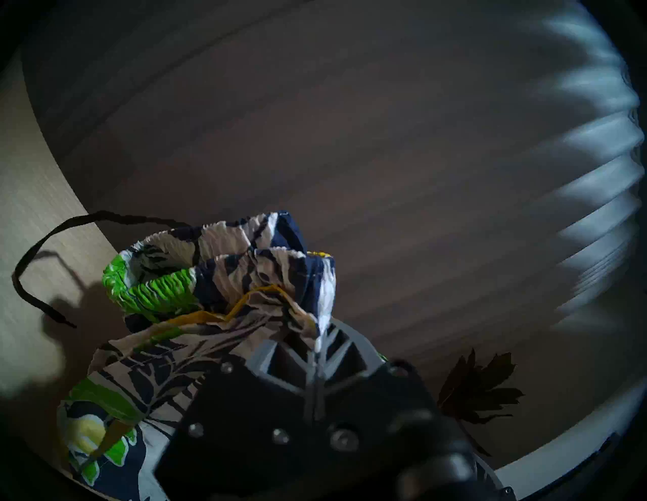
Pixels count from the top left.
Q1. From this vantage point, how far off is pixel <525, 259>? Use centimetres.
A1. That's 97.4 centimetres.

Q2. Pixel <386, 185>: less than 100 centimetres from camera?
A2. Yes

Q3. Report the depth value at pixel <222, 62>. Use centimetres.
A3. That's 56.5 centimetres.

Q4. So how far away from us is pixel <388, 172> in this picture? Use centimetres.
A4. 74.8 centimetres from the camera.

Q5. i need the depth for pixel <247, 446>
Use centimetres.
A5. Estimated at 5.0 centimetres.

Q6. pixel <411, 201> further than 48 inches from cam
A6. No

